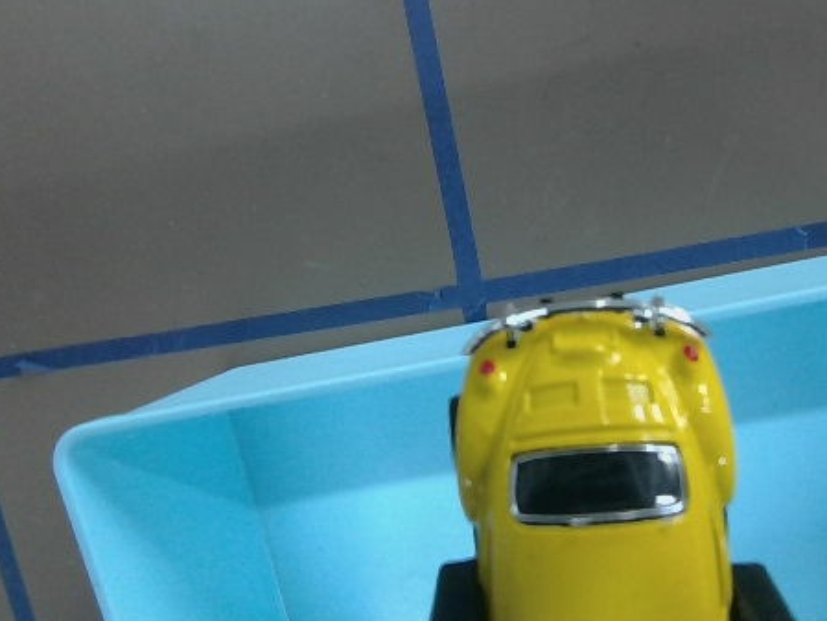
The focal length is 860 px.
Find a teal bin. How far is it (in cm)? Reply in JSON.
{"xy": [267, 516], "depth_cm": 37.6}
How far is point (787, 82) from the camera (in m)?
0.33
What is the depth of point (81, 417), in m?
0.38
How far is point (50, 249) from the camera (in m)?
0.37
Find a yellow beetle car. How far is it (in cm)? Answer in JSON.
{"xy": [595, 456], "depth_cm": 13.3}
